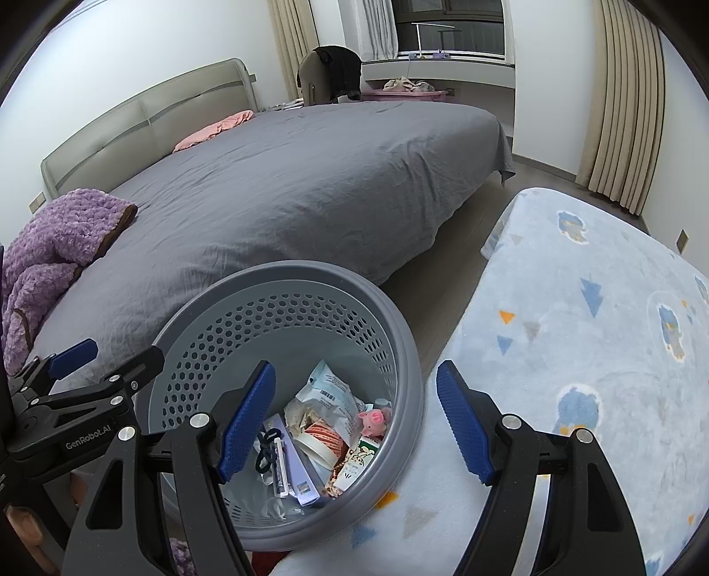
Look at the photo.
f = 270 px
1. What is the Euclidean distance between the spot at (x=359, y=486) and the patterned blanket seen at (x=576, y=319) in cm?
24 cm
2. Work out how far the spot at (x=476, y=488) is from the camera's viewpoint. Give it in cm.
13 cm
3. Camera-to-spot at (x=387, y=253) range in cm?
57 cm
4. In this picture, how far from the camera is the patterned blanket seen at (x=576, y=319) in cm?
20 cm
